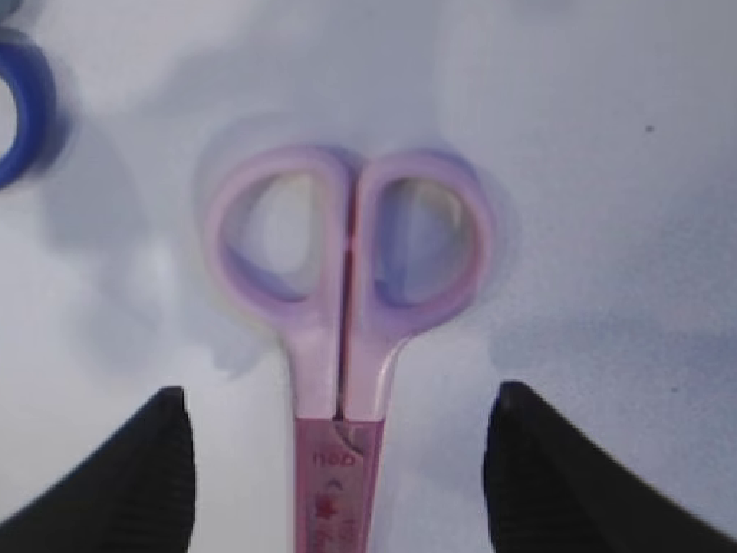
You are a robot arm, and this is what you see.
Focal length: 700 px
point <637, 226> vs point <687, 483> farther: point <687, 483>
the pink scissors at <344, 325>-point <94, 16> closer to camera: point <94, 16>
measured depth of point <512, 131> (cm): 12.5
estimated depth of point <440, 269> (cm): 13.5
